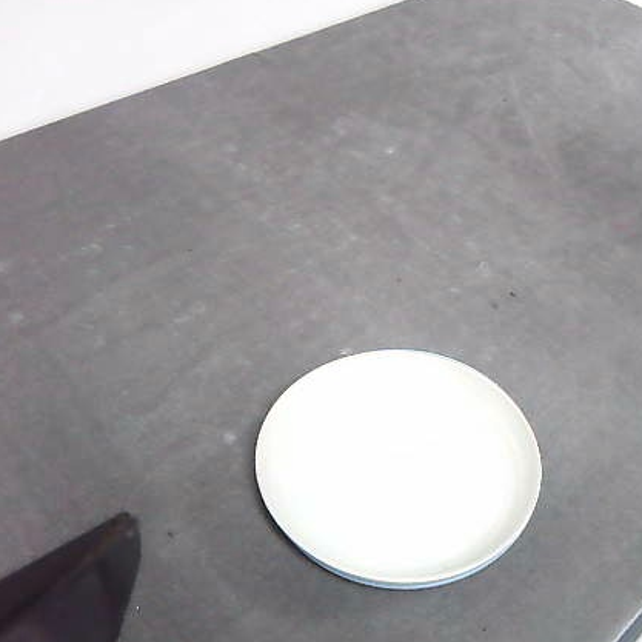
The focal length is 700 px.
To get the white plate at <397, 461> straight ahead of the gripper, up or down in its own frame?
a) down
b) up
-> a
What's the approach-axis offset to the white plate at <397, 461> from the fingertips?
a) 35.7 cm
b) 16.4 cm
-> a
